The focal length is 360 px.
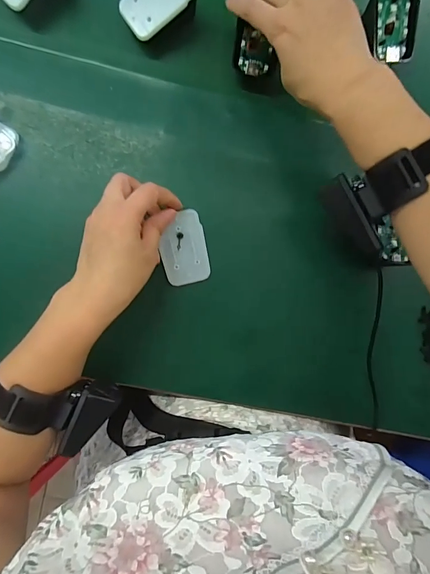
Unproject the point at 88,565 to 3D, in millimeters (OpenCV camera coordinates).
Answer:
(-64, 140, 185)

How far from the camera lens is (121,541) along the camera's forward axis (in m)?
0.198

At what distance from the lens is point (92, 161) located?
1.137ft

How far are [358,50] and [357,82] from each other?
0.98 inches

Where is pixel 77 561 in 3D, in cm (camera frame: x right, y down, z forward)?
(-7.0, 14.1, 18.8)

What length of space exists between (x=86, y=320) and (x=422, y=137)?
27.6cm

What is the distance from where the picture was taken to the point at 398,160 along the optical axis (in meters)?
0.243

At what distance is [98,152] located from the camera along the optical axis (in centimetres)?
34.6

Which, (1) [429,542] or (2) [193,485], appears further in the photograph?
(2) [193,485]

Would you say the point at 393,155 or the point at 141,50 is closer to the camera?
the point at 393,155

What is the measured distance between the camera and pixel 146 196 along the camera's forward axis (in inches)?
11.77

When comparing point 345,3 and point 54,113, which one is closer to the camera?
point 345,3

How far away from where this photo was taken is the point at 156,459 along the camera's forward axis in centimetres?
23.5

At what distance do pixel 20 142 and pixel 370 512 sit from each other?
396 millimetres

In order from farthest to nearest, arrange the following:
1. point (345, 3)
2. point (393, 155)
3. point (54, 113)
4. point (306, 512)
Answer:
point (54, 113) > point (345, 3) > point (393, 155) > point (306, 512)

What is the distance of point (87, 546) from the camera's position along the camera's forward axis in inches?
7.71

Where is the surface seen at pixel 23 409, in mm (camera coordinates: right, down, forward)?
(-145, 93, 279)

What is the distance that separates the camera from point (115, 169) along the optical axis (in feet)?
1.146

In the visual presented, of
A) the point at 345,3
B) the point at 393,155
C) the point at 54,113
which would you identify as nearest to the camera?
the point at 393,155

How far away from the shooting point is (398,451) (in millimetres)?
367

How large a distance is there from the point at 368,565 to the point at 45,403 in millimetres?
240

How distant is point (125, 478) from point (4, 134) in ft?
1.013

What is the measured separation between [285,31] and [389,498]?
32.3 centimetres
